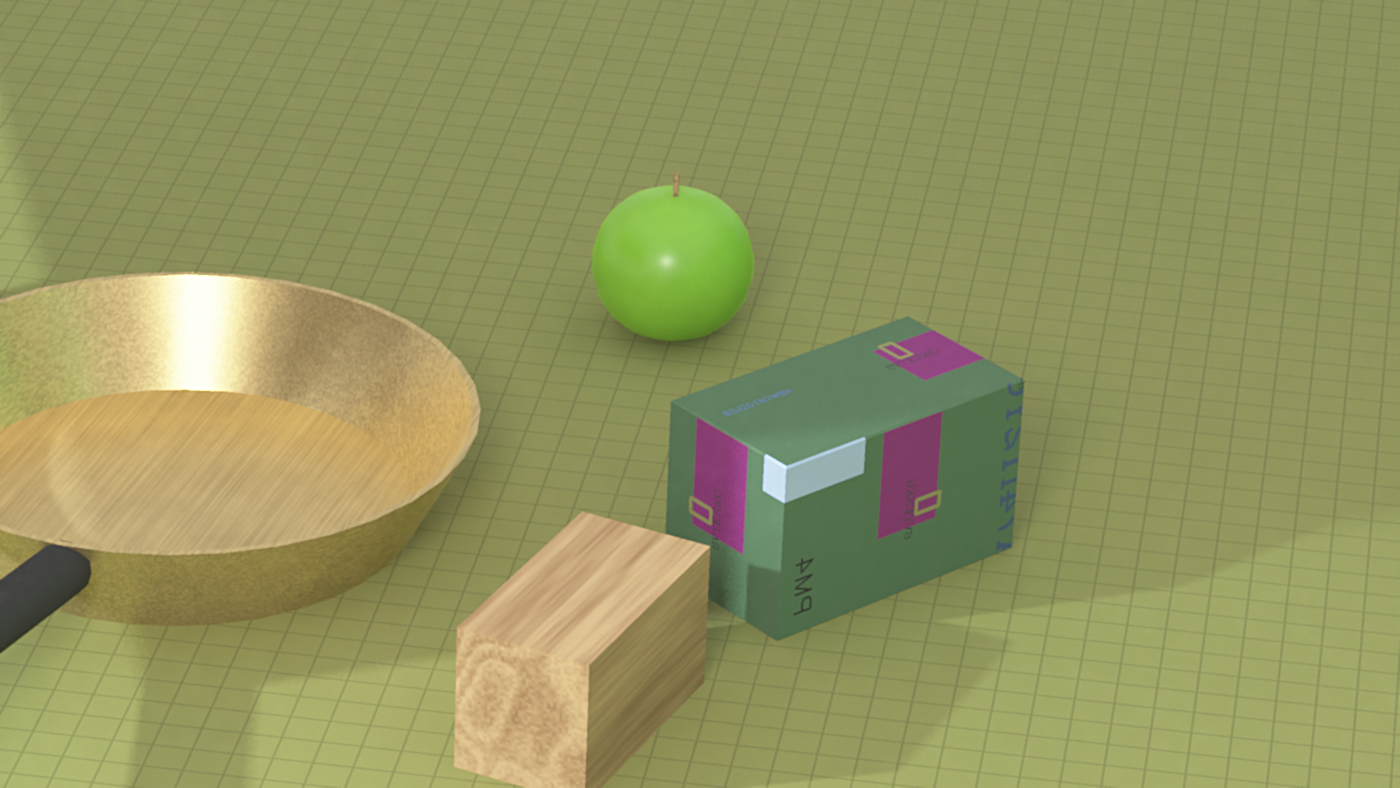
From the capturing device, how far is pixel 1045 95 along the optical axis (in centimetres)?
252.4

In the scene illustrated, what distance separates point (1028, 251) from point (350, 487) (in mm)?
379

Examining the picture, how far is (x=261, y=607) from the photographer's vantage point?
205.5 cm

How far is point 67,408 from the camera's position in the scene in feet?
7.22

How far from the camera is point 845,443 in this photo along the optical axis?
2.04m

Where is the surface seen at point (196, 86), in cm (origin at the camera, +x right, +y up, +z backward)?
(-23.6, 14.4, -249.6)

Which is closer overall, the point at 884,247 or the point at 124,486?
the point at 124,486

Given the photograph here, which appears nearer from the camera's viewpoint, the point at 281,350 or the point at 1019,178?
the point at 281,350

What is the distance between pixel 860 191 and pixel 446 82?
219 mm

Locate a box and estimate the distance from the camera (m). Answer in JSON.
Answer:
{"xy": [845, 474], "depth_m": 2.049}

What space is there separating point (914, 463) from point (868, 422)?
0.03 metres

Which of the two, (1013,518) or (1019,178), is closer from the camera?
(1013,518)

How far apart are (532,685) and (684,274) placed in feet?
1.14

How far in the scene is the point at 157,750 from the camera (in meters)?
1.97

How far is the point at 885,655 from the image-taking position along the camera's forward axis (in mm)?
2055

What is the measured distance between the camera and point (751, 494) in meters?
2.05

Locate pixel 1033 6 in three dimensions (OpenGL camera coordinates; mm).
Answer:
(164, 190, -2618)

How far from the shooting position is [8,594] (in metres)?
1.96
